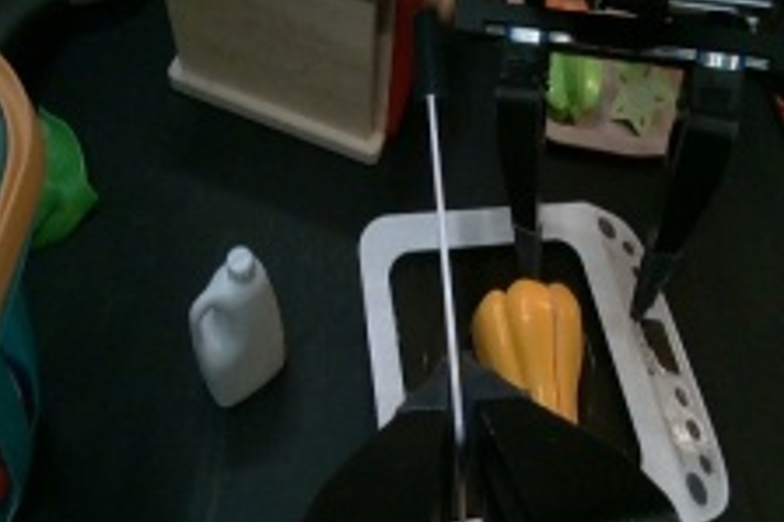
Operator: The small white bottle at column 236, row 324 length? Tell me briefly.
Robot: Roughly 5.5 cm at its longest.
Operator: The small white bottle at column 236, row 324 — depth? Tell me briefly.
Robot: I'd say 25.3 cm.
